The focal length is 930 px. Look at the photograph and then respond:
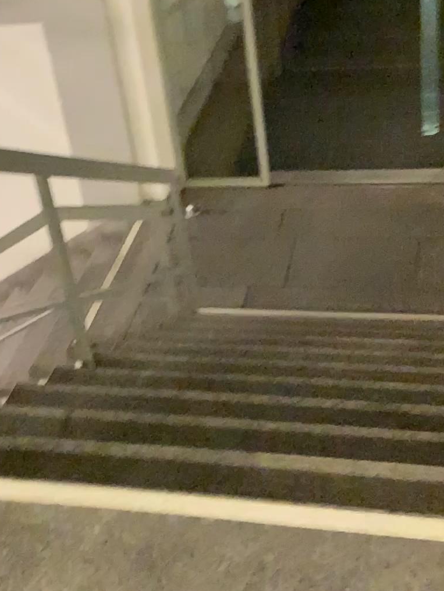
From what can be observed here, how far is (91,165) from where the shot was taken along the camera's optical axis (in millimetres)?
3514

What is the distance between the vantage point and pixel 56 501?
6.38 feet

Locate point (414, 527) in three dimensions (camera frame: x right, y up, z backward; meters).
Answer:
(0.37, -0.45, -1.88)

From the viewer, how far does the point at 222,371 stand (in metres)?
3.44

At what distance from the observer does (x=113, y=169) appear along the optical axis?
12.3 ft

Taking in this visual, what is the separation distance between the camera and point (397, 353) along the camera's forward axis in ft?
12.5

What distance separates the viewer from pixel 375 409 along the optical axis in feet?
9.34

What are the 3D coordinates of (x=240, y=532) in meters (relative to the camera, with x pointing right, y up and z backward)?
(0.03, -0.46, -1.87)

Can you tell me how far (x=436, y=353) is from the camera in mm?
3797

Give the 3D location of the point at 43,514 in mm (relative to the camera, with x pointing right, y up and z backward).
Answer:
(-367, -449, -1937)

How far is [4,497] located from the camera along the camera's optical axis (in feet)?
6.50

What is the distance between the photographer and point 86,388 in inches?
123
